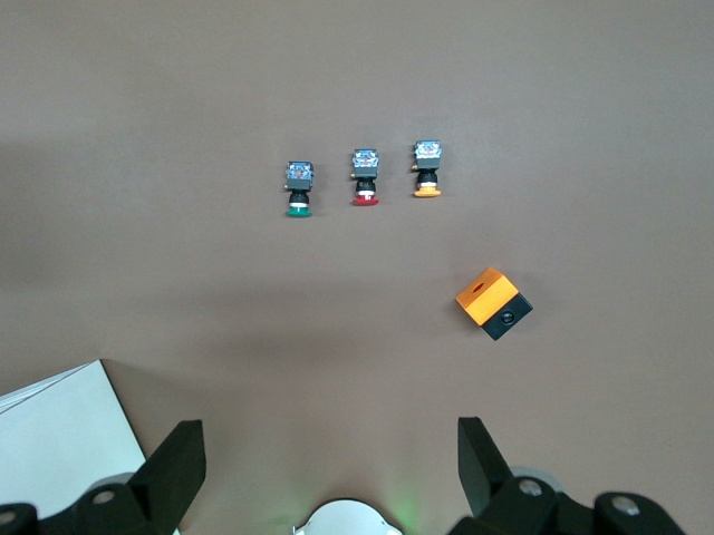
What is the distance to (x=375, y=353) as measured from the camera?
69.1cm

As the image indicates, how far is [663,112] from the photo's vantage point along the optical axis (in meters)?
0.618

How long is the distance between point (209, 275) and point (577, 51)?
2.094 ft

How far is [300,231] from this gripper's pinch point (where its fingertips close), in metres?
0.520

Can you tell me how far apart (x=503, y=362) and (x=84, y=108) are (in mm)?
756

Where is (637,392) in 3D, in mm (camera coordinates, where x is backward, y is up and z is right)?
(-686, -199, 446)

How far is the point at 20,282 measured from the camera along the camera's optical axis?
2.257 ft

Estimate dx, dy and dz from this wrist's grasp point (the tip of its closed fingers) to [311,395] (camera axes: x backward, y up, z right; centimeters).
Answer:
(-54.2, -14.6, -6.8)

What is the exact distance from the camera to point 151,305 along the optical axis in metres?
0.689

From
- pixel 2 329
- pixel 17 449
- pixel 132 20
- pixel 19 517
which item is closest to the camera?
pixel 19 517

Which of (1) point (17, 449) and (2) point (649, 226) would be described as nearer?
(1) point (17, 449)

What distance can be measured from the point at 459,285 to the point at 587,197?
0.231 m

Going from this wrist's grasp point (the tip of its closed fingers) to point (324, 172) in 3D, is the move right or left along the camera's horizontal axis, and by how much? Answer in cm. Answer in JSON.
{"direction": "left", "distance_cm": 4.3}

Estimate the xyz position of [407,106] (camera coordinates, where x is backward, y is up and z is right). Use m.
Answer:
(-0.630, 0.239, 0.070)

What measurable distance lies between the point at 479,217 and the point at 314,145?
0.271m

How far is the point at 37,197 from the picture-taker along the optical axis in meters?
0.667

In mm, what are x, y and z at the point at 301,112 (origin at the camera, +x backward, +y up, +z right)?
(-636, 232, -86)

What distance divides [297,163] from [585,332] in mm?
514

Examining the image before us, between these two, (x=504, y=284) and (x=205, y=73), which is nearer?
(x=504, y=284)

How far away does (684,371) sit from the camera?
67.8 centimetres

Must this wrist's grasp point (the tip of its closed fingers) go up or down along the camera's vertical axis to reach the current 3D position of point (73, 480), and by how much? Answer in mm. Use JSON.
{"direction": "down", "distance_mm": 223}

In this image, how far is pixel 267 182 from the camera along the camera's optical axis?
654 millimetres

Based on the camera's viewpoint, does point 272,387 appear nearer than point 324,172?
No

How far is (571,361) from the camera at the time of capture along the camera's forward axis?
68.2 cm

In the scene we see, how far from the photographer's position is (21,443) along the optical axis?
517mm

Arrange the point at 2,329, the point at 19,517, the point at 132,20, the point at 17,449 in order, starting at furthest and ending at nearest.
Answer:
the point at 2,329
the point at 132,20
the point at 17,449
the point at 19,517

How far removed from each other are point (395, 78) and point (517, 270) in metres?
0.339
